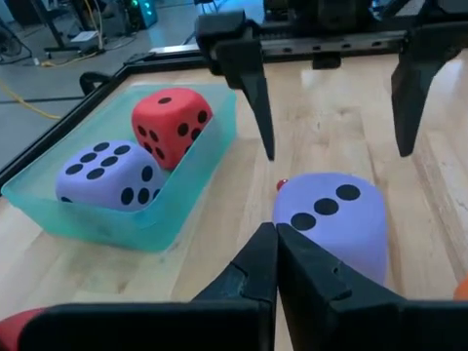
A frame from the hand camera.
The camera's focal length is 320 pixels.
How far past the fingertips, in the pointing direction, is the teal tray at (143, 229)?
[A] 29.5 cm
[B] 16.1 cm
B

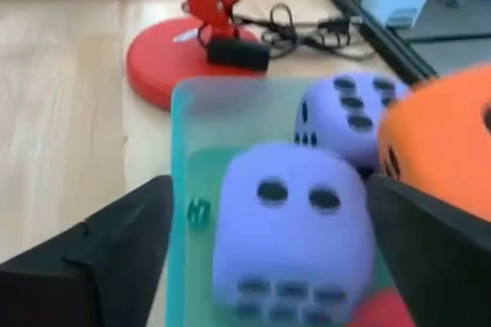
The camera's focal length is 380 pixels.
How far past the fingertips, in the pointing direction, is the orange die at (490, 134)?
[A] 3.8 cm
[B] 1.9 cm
A

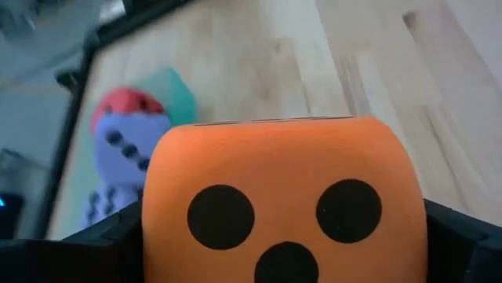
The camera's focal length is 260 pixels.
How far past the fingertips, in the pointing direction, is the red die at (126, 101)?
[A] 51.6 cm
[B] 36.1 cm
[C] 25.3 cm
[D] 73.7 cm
C

